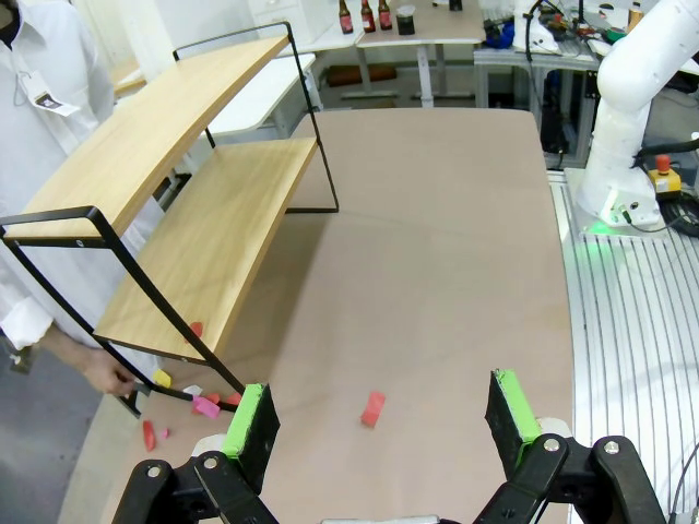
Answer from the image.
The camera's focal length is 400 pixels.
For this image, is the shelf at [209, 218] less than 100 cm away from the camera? Yes
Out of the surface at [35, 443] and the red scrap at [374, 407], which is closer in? The red scrap at [374, 407]
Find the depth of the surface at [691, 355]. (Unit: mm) 534 mm
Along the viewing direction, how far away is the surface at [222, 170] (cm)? 61 cm
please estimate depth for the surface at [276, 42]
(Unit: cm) 47 cm
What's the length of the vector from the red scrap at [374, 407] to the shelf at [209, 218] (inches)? 13 in
